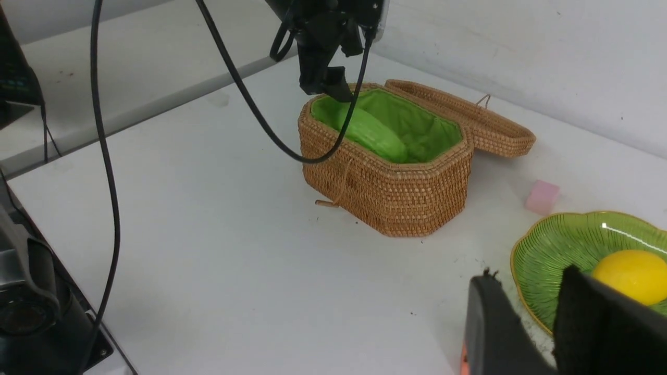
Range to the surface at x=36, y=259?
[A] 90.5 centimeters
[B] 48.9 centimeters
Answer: B
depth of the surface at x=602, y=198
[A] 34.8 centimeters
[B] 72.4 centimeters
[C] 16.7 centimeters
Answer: B
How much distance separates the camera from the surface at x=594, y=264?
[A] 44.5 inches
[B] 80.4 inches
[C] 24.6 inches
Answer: C
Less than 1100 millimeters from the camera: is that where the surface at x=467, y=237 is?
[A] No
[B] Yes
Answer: B
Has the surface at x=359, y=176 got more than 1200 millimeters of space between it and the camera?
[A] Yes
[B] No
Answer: B
